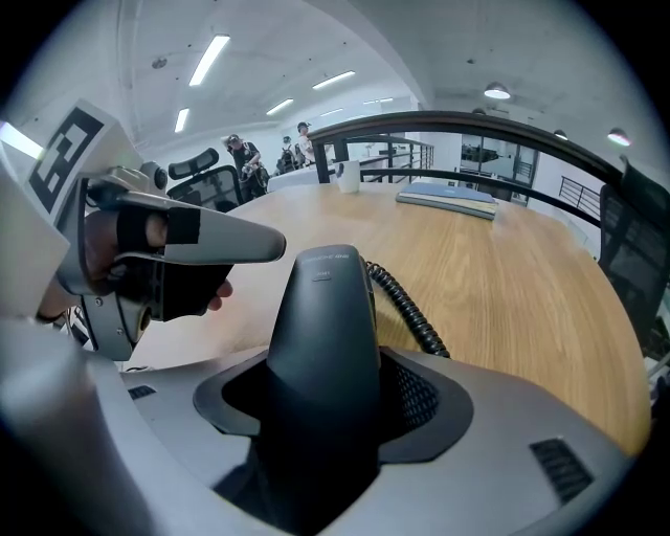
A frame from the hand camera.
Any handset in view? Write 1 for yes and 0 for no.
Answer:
1
